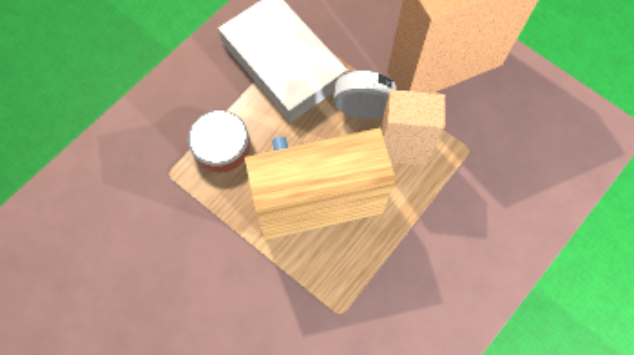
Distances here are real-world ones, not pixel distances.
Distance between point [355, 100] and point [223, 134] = 18.9 cm
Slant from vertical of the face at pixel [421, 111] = 90 deg
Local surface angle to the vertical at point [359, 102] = 0 deg
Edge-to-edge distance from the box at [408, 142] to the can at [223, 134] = 18.3 cm
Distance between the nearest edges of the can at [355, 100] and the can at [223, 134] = 12.7 cm
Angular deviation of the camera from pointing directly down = 20 deg
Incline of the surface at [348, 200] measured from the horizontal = 90 deg
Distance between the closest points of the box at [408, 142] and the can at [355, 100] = 1.8 cm
